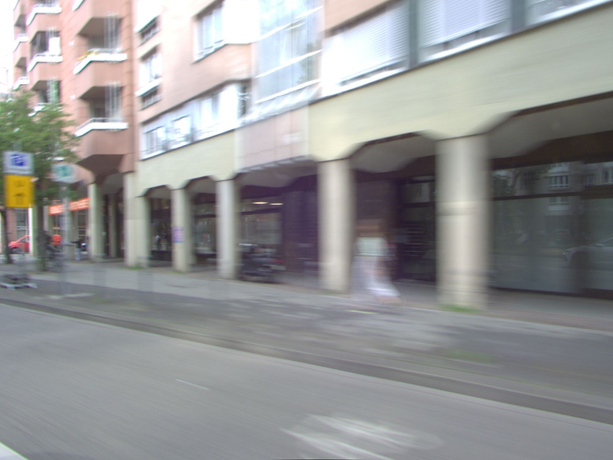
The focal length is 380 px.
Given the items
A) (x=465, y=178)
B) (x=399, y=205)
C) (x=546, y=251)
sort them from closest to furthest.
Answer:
1. (x=465, y=178)
2. (x=546, y=251)
3. (x=399, y=205)

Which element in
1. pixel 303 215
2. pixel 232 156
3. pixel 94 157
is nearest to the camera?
pixel 232 156

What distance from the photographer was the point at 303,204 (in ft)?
43.7

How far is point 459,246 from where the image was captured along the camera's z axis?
23.0 ft

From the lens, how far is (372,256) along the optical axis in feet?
21.9

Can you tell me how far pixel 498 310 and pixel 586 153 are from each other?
3.91m

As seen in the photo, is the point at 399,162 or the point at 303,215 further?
the point at 303,215

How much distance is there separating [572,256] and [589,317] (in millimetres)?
2304

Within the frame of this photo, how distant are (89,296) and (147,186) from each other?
815 cm

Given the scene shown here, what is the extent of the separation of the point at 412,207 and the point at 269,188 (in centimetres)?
584

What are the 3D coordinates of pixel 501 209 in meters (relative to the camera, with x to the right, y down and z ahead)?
(4.75, -0.48, 9.04)

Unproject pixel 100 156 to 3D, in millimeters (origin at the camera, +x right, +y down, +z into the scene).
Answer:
(-9327, -3201, 17405)

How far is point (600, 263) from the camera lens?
7.69 meters

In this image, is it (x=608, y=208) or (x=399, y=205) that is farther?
(x=399, y=205)

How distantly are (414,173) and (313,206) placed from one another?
3.89 meters

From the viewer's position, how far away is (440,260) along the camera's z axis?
43.1 ft

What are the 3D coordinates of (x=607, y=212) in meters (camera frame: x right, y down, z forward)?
(6.24, -0.34, 7.61)

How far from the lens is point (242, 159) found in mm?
11536

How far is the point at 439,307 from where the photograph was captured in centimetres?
732

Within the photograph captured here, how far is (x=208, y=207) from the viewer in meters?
19.3

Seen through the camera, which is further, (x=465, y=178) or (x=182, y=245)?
(x=182, y=245)

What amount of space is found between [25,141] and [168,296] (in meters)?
9.35

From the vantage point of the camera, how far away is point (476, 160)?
22.4 ft
